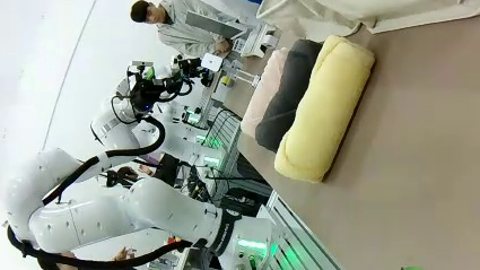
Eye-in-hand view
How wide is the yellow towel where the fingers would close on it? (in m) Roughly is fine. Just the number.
0.08

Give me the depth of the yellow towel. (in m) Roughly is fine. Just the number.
0.56

